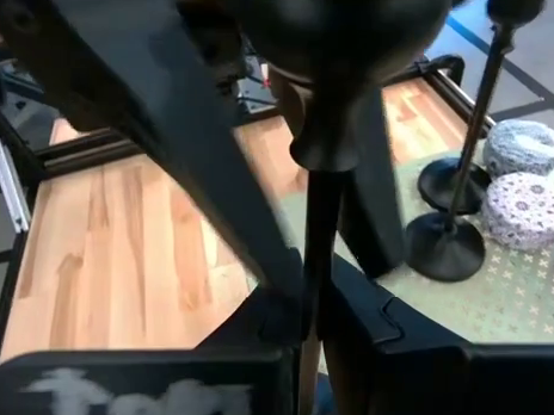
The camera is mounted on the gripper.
Prompt: In terms of depth, which comes first from the camera: the point at (8, 158) or the point at (73, 329)? Answer in JSON.
Response: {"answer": "point at (73, 329)"}

Prompt: How far is the point at (540, 212) from where the picture was taken? (in cm) Answer in JSON.
Response: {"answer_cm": 29.9}

Prompt: How long would a straight line from the point at (338, 178) to the point at (542, 48) be? (in cm) Answer in JSON.
Response: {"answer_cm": 261.6}

